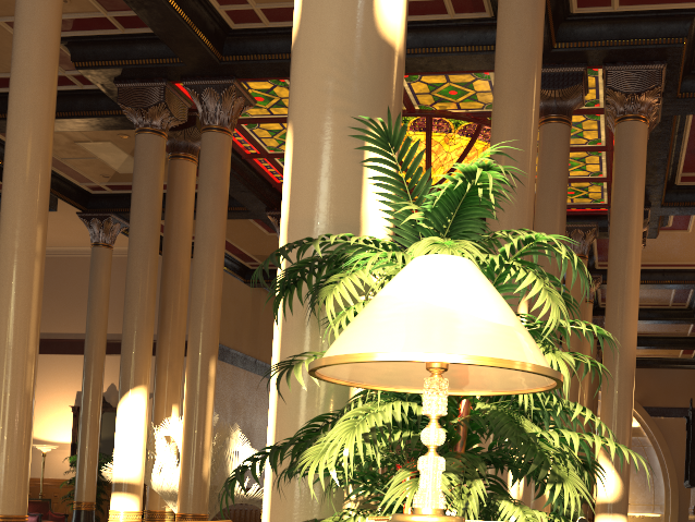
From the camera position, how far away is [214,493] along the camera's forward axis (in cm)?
1145

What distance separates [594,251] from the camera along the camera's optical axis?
60.8ft

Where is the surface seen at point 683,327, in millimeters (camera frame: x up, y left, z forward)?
(-1677, -9049, 25100)

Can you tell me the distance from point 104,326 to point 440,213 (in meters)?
15.5

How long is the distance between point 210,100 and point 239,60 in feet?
2.24

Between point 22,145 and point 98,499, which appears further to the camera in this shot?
point 98,499

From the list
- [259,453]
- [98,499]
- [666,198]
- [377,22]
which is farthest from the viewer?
[98,499]

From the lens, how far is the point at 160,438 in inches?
454

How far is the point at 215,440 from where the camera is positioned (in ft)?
38.1

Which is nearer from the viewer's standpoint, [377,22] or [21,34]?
[377,22]

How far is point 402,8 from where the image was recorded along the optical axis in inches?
124

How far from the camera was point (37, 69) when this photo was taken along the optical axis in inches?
331

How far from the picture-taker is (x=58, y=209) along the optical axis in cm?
1907

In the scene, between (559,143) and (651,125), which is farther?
(651,125)

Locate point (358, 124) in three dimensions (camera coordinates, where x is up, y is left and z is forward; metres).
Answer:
(0.39, -0.03, 2.96)

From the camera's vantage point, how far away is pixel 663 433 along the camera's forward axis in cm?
2999

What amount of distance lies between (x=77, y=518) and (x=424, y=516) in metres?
16.1

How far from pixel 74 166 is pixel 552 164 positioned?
8.59 metres

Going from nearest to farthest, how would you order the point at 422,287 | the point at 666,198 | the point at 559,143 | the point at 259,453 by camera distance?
the point at 422,287 < the point at 259,453 < the point at 559,143 < the point at 666,198

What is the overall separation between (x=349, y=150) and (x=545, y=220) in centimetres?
778

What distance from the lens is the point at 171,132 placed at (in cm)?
1279

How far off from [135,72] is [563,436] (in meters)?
10.4

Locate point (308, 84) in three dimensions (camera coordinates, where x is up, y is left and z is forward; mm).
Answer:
(504, 116, 3022)
